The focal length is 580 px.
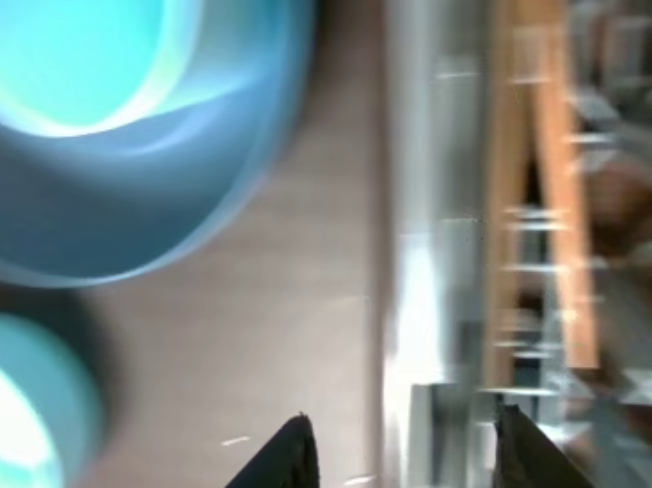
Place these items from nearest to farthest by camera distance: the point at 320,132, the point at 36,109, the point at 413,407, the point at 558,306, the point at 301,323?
the point at 413,407
the point at 36,109
the point at 558,306
the point at 320,132
the point at 301,323

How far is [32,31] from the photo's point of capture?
17.3 cm

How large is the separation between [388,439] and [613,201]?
0.465 feet

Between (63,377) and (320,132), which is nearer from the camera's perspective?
(320,132)

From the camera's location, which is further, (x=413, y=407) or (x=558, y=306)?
(x=558, y=306)

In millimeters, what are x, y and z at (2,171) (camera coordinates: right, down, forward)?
(-138, -31, 266)

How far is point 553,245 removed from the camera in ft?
0.658

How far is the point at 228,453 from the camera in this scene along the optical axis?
0.288 meters

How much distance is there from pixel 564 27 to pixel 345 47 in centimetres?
8.0

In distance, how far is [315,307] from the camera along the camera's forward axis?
25.2 cm

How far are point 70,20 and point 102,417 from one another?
0.206 meters

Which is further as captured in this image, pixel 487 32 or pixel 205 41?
pixel 487 32

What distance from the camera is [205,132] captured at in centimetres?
24.0

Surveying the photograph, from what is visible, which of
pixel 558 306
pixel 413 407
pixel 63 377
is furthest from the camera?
pixel 63 377

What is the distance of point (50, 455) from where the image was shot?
0.264 metres

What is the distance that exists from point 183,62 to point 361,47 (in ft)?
0.295

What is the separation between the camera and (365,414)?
0.259 meters

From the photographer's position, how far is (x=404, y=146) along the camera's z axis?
0.221 metres

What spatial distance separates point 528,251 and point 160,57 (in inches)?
5.36

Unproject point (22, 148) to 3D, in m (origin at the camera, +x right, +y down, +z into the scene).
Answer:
(-0.132, -0.042, 0.269)

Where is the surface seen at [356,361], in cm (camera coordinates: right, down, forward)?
(1.4, 5.1, 25.3)

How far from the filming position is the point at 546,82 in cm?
18.0

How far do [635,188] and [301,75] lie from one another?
131mm
